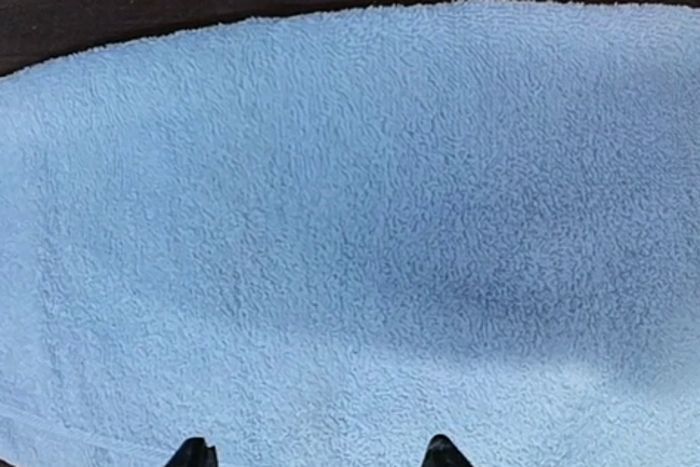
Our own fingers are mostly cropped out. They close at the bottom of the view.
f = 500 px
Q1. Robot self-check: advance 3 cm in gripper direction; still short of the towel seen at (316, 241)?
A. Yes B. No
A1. A. Yes

